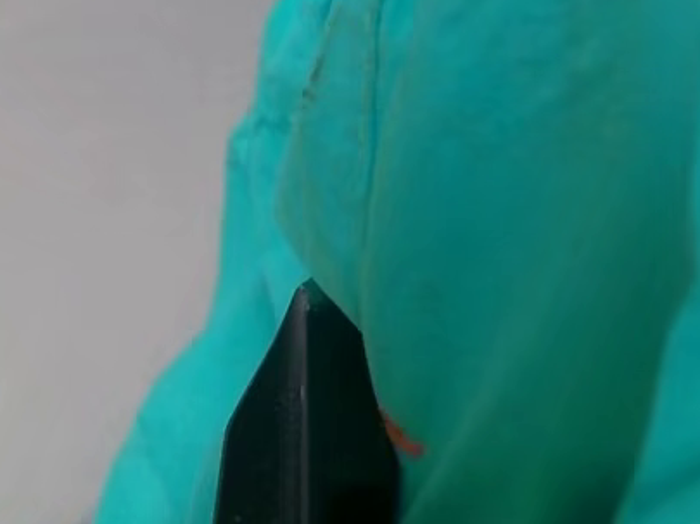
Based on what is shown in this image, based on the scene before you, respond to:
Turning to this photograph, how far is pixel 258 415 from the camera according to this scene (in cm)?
6.8

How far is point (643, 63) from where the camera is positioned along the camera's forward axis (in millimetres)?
73

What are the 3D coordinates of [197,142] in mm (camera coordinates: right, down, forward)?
(-64, -50, 280)

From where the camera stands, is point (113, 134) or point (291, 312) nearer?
point (291, 312)

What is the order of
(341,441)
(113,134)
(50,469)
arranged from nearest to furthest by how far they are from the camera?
1. (341,441)
2. (50,469)
3. (113,134)

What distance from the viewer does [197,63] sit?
302 millimetres

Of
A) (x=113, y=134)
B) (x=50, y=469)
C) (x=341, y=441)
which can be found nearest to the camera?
(x=341, y=441)

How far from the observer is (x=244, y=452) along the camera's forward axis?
0.212ft

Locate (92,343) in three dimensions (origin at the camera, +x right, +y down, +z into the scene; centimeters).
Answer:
(-9.4, 3.0, 24.1)

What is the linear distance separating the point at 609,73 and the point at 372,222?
30mm

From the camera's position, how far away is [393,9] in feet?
0.236

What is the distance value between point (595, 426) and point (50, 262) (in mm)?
237

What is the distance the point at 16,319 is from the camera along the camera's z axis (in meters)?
0.250

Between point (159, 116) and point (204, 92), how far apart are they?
22 mm

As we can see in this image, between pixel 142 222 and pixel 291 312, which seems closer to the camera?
pixel 291 312

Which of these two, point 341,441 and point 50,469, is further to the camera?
point 50,469

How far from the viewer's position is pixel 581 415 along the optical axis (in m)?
0.074

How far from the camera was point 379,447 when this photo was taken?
2.65 inches

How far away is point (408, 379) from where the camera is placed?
2.72 inches

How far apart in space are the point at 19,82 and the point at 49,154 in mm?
54

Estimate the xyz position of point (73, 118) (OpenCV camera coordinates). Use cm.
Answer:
(-12.6, -6.5, 29.7)

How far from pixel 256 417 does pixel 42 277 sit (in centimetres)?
22.1

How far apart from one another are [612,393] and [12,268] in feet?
0.812
